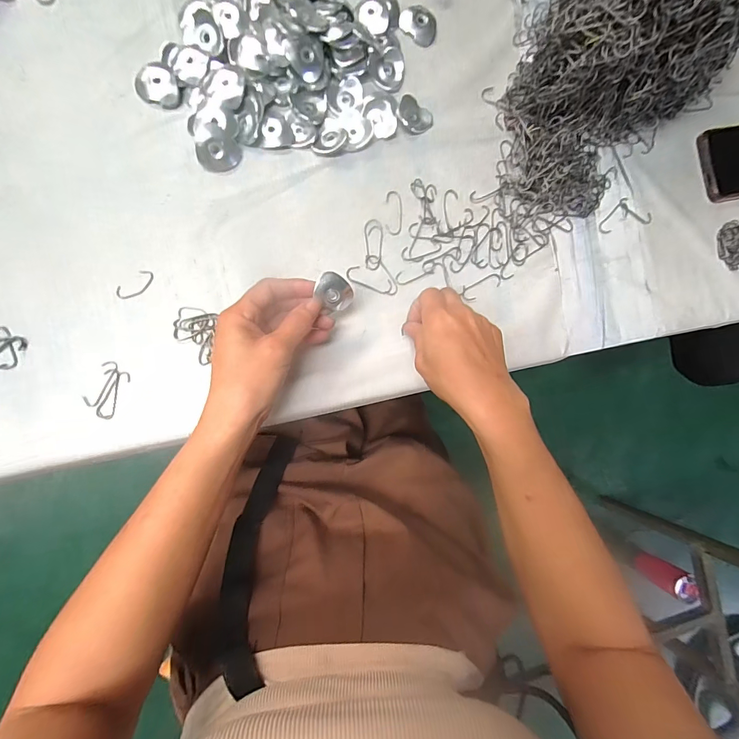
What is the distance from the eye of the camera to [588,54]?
32.3cm

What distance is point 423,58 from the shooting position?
14.77 inches

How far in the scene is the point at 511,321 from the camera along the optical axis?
38.3cm

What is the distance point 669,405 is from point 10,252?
1811 mm

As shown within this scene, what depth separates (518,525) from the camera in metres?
0.28

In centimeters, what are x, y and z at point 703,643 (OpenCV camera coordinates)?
(94.0, 77.1, 106.8)

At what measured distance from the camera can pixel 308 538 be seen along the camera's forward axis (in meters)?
0.36

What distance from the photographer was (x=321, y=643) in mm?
299

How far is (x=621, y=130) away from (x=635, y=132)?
2.0 centimetres

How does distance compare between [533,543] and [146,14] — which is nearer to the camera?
[533,543]

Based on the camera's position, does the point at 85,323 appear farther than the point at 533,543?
Yes

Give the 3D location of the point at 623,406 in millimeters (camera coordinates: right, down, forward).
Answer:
(900, 130, 1342)

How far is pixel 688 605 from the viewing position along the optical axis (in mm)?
1095

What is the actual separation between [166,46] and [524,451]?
44.3cm

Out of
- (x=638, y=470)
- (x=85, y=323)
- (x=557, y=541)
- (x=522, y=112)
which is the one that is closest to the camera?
(x=557, y=541)

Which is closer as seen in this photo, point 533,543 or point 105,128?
point 533,543

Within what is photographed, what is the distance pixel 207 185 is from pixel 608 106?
1.287 ft

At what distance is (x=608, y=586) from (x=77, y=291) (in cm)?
47.2

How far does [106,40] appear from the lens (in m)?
0.32

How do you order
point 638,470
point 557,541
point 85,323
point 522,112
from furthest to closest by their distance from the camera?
point 638,470 → point 522,112 → point 85,323 → point 557,541

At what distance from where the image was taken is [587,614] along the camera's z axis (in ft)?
0.90

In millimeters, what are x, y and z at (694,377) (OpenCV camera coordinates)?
(657, 15, 766)

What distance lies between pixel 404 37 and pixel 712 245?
15.84 inches
